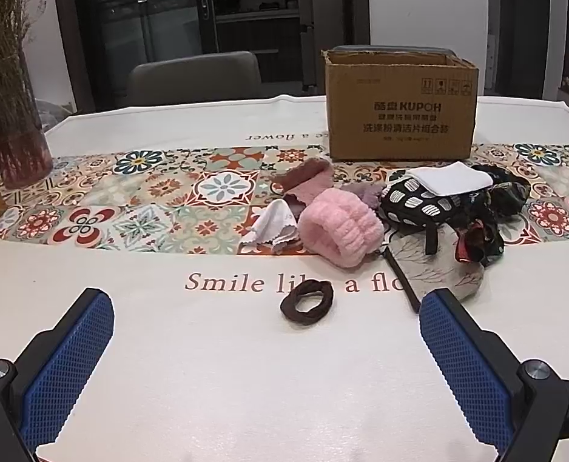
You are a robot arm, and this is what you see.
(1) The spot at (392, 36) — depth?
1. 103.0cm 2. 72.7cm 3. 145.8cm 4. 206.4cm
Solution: 3
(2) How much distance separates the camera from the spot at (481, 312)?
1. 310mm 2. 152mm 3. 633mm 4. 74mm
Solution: 1
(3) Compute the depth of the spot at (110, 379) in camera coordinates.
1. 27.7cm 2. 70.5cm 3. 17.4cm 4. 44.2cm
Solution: 1
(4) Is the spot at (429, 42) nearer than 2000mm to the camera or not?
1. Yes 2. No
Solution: 1
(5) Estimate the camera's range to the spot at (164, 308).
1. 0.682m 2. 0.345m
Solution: 2
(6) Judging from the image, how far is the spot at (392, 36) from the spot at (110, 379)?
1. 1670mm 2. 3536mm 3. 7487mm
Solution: 1
